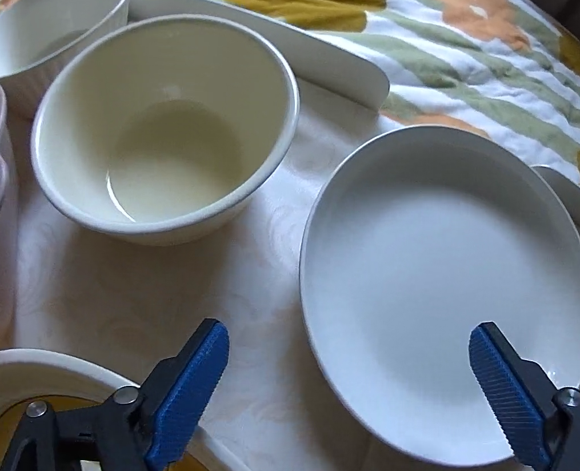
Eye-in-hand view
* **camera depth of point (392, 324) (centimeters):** 16.4
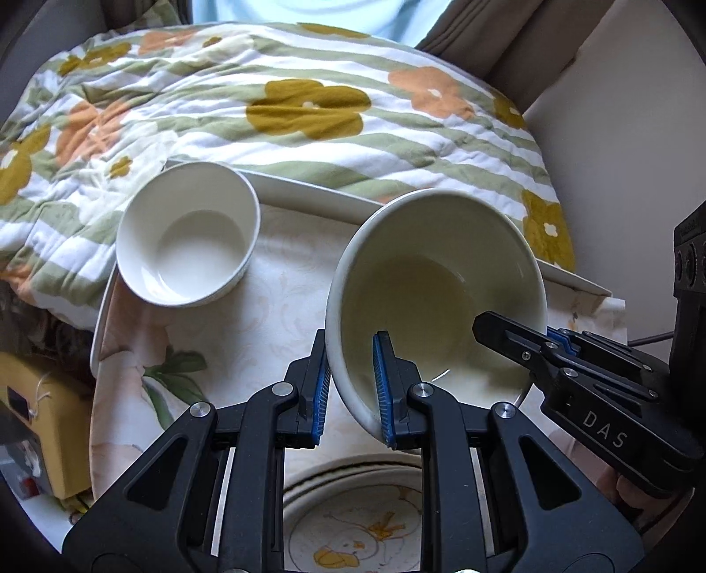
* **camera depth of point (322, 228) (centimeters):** 23.1
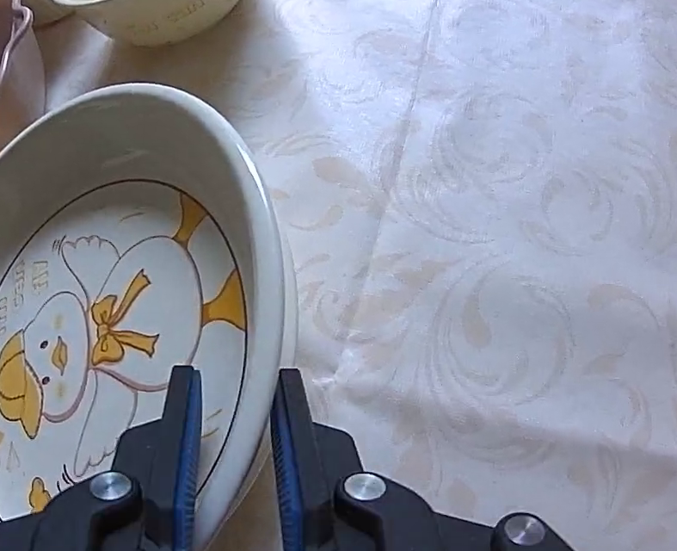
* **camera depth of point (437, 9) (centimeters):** 22.6
